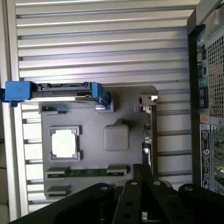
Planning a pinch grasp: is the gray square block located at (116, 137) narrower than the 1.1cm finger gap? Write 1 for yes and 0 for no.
0
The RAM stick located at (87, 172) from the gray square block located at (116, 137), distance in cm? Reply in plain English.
The gray square block located at (116, 137) lies at a distance from the RAM stick located at (87, 172) of about 16.4cm.
